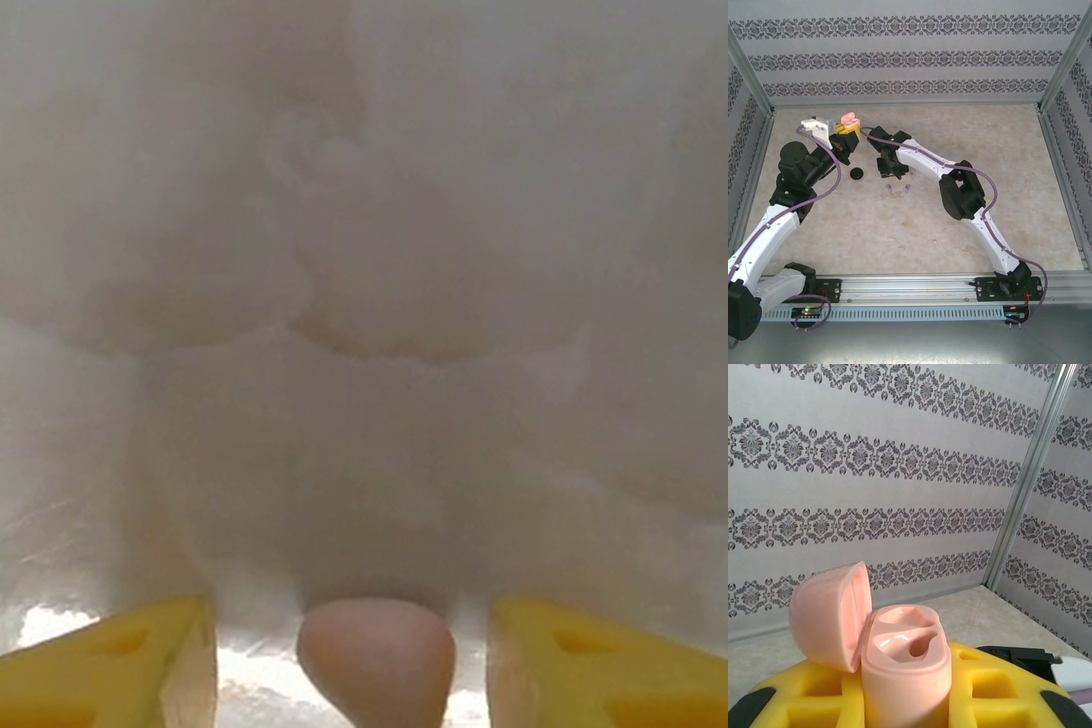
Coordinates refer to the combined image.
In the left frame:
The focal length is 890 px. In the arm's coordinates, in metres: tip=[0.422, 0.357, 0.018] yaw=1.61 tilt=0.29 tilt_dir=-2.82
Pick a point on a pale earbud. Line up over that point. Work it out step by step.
Pale earbud: pixel (380, 670)
Where the gripper would land: (352, 639)
Error right in the picture ≈ 0.003 m
Error up in the picture ≈ -0.001 m
Picture right, in the arm's axes = (cos(yaw), sin(yaw)) = (cos(1.61), sin(1.61)) = (-0.039, 0.999)
Picture up, in the arm's axes = (-sin(yaw), cos(yaw)) = (-0.999, -0.039)
Move = error right * picture right + error up * picture up = 0.003 * (-0.039, 0.999) + (-0.001) * (-0.999, -0.039) = (0.001, 0.003) m
Target = tip + move = (0.422, 0.357) + (0.001, 0.003) = (0.423, 0.360) m
Distance to move = sqrt(0.001^2 + 0.003^2) = 0.003 m
Lined up already (within 0.02 m)? 0.003 < 0.02, so yes
